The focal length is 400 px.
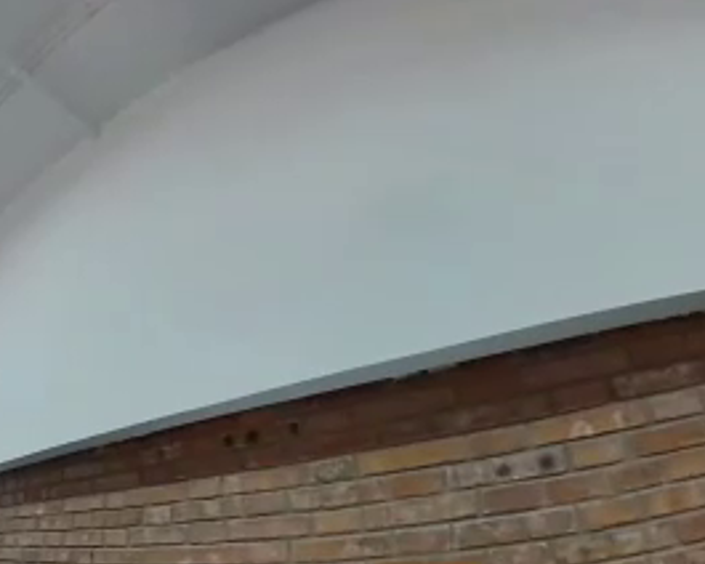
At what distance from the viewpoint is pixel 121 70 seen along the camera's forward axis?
1.87m

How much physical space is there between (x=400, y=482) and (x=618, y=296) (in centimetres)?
55.8

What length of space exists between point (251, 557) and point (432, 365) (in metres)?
0.61

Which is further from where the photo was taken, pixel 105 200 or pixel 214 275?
pixel 105 200

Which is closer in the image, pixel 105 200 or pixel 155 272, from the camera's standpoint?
pixel 155 272

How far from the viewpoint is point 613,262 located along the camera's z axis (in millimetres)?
732

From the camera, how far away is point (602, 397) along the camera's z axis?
73.2 cm

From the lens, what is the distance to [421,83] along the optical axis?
3.886ft

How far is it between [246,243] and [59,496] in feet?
3.66

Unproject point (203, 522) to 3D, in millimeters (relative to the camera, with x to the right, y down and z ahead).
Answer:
(-380, 596, 845)

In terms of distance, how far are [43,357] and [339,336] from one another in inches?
46.53

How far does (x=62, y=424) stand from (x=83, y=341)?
28.4cm

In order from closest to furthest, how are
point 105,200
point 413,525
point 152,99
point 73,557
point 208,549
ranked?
point 413,525, point 208,549, point 73,557, point 105,200, point 152,99

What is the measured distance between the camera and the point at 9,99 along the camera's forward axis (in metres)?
1.79

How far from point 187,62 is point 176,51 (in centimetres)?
7.3

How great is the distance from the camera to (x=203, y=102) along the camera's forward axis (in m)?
1.63

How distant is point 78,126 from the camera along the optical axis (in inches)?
79.43

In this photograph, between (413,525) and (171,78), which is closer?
(413,525)

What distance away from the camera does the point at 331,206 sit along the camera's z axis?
1037mm

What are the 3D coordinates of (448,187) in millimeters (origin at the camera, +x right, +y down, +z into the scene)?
(215, -217, 946)

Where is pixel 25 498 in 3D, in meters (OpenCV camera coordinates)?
(-1.307, 0.770, 1.120)

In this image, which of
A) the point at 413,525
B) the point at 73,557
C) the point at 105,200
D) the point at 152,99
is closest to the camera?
the point at 413,525

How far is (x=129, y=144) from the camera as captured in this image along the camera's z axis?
68.29 inches
